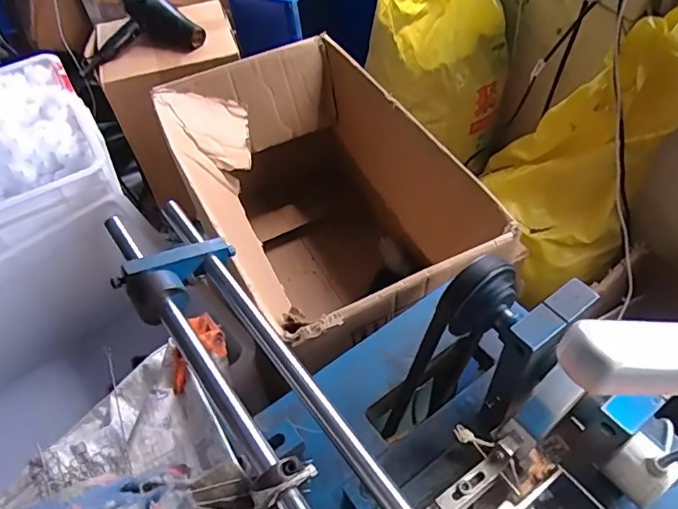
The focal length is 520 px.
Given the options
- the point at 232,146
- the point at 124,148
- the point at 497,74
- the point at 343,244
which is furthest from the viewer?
the point at 124,148

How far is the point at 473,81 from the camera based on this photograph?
1.050 meters

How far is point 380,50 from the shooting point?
110.3 cm

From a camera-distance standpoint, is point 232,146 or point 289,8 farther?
point 289,8

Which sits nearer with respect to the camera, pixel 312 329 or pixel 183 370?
pixel 183 370

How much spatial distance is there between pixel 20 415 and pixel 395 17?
3.247 feet

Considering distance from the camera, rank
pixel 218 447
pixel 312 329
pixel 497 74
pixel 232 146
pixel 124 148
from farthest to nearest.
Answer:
pixel 124 148, pixel 497 74, pixel 232 146, pixel 312 329, pixel 218 447

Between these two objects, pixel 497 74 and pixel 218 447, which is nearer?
pixel 218 447

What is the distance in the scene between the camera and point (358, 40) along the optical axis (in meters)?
1.422

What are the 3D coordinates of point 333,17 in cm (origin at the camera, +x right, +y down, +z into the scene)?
(-1.4, -58.9, 129.3)

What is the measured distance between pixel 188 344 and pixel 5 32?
1589mm

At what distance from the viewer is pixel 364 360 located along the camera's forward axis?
47.7 centimetres

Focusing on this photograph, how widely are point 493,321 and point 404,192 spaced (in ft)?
1.370

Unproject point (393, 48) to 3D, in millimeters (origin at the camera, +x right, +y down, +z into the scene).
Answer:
(109, -413, 1047)

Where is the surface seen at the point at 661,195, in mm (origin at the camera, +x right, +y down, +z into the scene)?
(608, -111, 981)

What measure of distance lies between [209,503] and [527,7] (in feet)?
3.569

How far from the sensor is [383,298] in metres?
0.554

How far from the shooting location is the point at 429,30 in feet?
3.134

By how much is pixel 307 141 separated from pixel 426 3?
1.072 feet

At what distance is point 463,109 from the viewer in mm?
1082

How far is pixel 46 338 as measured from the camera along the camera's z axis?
88.0 centimetres

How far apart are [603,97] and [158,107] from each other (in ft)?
2.343

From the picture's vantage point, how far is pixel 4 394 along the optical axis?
34.53 inches
